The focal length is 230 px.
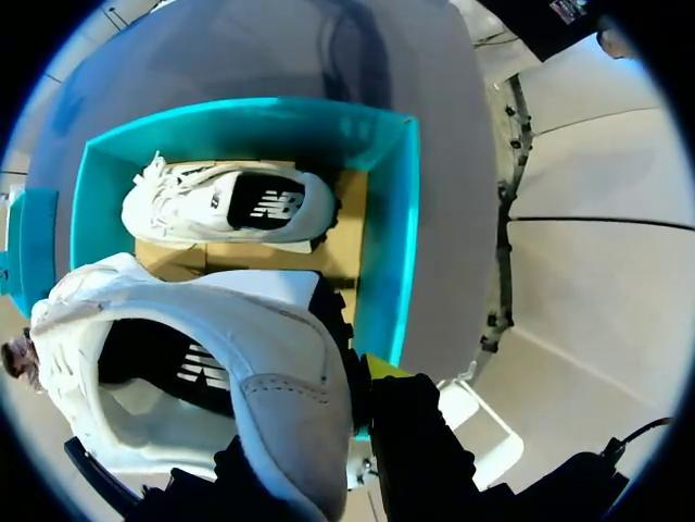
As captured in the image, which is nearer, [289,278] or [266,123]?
[289,278]

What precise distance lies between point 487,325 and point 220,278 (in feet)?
5.197

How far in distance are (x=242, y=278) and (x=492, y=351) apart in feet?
5.173

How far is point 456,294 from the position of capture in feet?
1.105

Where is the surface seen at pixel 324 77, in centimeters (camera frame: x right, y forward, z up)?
(-3.3, 26.4, 28.8)

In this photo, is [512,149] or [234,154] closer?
[234,154]

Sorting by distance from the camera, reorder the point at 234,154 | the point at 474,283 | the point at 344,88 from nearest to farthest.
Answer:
the point at 234,154 → the point at 344,88 → the point at 474,283

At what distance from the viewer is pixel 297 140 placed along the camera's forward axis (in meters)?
0.208

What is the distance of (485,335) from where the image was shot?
1267 mm

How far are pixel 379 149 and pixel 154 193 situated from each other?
0.247 metres

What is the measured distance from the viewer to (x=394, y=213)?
19.0cm

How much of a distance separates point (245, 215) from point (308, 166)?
105 millimetres

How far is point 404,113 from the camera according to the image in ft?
0.946

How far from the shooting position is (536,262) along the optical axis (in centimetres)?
87.7

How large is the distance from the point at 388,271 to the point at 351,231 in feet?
0.365

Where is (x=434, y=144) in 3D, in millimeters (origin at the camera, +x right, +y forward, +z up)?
(138, 301, 189)

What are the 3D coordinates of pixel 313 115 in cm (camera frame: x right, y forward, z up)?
(-2.6, 15.7, 12.3)

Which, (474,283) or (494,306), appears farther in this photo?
(494,306)

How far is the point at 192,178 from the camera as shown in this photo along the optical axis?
0.173 metres

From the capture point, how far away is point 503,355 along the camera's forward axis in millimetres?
1108

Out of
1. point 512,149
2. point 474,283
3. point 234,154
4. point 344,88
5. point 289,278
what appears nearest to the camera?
point 289,278

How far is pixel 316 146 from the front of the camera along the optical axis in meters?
0.220

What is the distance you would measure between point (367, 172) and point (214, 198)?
7.63 inches
